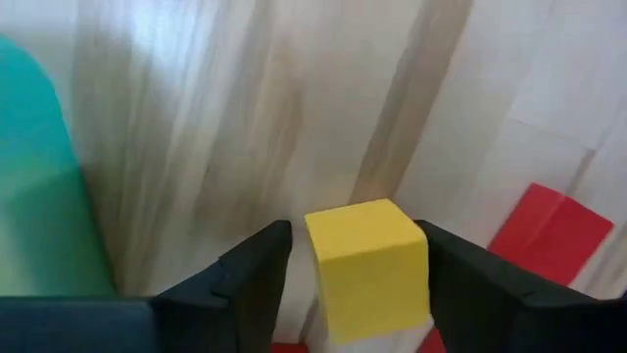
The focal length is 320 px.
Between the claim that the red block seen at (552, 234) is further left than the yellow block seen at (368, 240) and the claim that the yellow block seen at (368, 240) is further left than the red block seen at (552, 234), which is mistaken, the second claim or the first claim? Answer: the first claim
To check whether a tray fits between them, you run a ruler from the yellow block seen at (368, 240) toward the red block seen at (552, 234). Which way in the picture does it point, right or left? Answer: right
